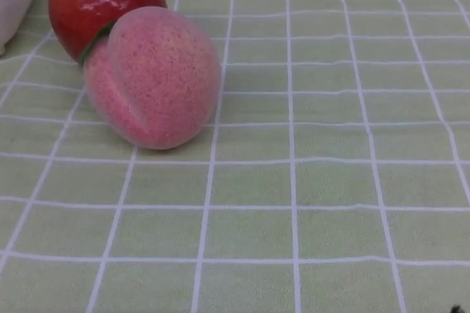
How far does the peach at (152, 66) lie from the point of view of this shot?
The depth is 12.5 in.
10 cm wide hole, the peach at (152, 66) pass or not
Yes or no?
yes
